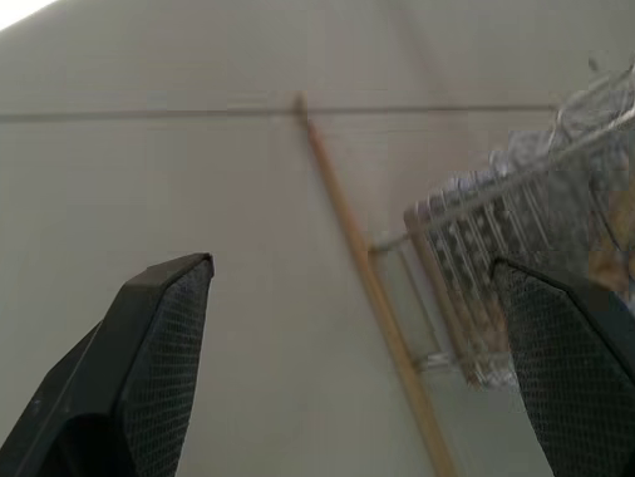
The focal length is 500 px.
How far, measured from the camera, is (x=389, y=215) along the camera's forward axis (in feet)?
0.76

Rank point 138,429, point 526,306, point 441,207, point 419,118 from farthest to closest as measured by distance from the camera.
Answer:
point 419,118
point 441,207
point 526,306
point 138,429

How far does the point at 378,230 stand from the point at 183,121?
9.8 centimetres

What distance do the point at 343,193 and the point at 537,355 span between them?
5.91 inches

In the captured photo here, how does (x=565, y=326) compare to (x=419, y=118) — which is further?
(x=419, y=118)

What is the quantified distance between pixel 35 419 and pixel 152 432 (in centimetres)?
1.5

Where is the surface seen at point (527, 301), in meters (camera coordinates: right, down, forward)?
(0.038, 0.011, 0.090)

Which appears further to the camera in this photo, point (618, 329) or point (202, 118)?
point (202, 118)

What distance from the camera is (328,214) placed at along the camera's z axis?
224mm

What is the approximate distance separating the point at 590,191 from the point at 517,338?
61mm

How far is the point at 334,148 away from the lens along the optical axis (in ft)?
0.76

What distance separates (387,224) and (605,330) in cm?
16.1

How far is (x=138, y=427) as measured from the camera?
63 millimetres

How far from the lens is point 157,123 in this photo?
0.21 meters

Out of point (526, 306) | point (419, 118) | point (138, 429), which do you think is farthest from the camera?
point (419, 118)

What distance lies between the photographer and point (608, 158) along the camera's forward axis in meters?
0.13

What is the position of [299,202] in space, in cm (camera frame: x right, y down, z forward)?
(-0.8, -1.6, 22.0)

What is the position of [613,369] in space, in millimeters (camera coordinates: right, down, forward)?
(38, 17, 65)

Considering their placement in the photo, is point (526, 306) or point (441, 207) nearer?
point (526, 306)

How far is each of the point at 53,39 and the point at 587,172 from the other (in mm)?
207

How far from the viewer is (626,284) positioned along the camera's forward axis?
0.13 metres

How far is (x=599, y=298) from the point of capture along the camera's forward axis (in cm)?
7.6

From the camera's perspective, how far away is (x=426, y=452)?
208 millimetres
